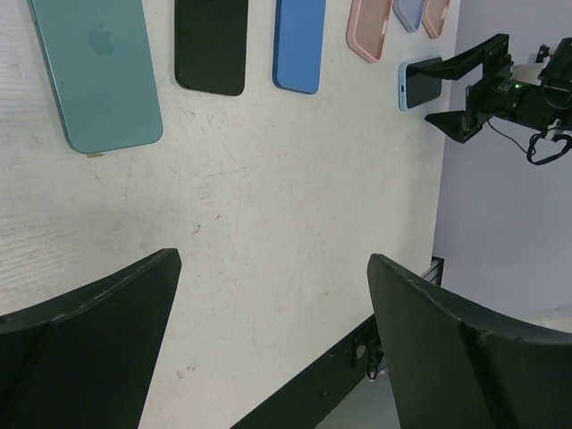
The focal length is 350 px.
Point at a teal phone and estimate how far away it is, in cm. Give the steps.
Location: (94, 42)
Endpoints: (50, 78), (151, 60)
Span in the image = √((151 - 50)² + (78 - 60)²) = 103 px
Physical span ≈ 7.1 cm
Distance from the camera = focal length × physical span / span in the image = 350 × 7.1 / 103 = 24.1 cm
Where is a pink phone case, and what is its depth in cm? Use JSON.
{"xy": [435, 20], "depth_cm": 59.8}
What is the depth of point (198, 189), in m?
0.33
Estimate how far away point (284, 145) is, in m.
0.40
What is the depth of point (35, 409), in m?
0.07
